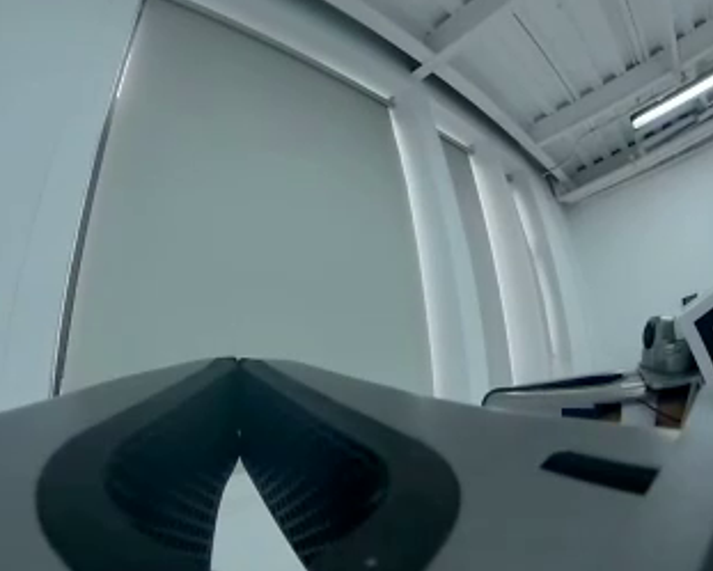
Between the surface at <546, 196> and the surface at <510, 53>, the more distant from the lens is the surface at <546, 196>.
The estimated depth of the surface at <251, 65> from the camera is 124cm.
The distance from the camera to the surface at <264, 306> comes out to 111cm.
The distance from the camera to the surface at <468, 122> exceeds that to the surface at <253, 134> by 129cm.
